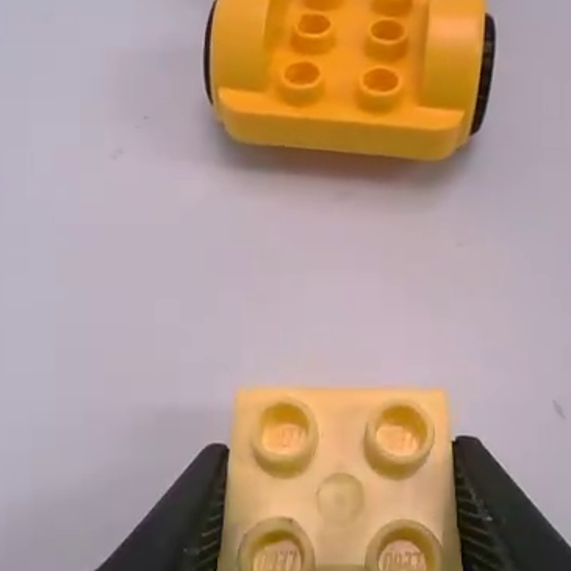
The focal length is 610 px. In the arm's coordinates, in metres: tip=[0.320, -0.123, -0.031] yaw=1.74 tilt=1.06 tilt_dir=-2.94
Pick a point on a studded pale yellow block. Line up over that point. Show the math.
Studded pale yellow block: at (338, 498)
Going straight down, the gripper lands at: (346, 476)
Offset right in the image ≈ 0.000 m
Offset up in the image ≈ -0.005 m
Image right, in the arm's axes = (cos(yaw), sin(yaw)) = (cos(1.74), sin(1.74)) = (-0.168, 0.986)
Image up, in the arm's axes = (-sin(yaw), cos(yaw)) = (-0.986, -0.168)
Move = offset right × image right + offset up × image up = 0.000 × (-0.168, 0.986) + (-0.005) × (-0.986, -0.168) = (0.005, 0.001) m
Goal = tip + move = (0.320, -0.123) + (0.005, 0.001) = (0.325, -0.122) m
Length of the move = √(0.005² + 0.001²) = 0.005 m
Lined up before the move (within 0.02 m)? 0.005 < 0.02, so yes
